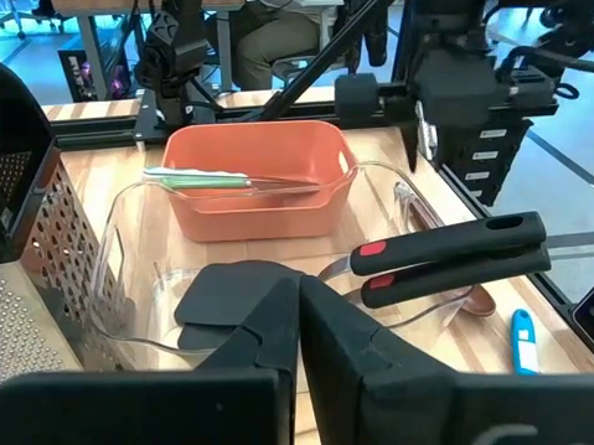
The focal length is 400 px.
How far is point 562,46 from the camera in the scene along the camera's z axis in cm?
63.5

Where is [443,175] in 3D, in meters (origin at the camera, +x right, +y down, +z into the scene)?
(0.199, -0.065, 0.568)

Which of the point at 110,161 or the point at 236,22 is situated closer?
the point at 110,161

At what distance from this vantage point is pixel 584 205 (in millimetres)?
1944

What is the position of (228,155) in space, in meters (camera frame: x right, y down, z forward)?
(-0.085, -0.083, 0.494)

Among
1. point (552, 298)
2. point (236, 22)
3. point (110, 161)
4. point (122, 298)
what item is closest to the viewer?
point (122, 298)

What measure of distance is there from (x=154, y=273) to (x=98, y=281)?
143 millimetres

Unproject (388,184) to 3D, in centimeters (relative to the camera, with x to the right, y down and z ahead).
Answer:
(12.0, -5.1, 54.5)

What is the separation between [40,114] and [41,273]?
99 millimetres

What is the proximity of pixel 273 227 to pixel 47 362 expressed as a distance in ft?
0.818

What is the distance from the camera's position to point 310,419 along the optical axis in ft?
0.964

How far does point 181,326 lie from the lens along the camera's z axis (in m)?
0.353

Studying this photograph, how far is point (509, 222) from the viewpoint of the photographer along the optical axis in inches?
9.94

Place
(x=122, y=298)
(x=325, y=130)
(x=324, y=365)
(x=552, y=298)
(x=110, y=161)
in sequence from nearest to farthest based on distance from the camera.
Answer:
1. (x=324, y=365)
2. (x=122, y=298)
3. (x=552, y=298)
4. (x=325, y=130)
5. (x=110, y=161)

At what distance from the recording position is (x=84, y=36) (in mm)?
1656

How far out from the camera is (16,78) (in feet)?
0.702

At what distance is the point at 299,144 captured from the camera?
50.0cm

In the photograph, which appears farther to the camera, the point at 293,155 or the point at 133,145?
the point at 133,145

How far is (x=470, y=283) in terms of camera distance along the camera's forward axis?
0.260 metres

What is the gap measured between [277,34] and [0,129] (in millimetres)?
1921

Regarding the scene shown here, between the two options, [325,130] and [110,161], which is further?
[110,161]

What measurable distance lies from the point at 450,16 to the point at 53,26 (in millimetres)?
4607

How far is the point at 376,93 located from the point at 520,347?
25.1cm
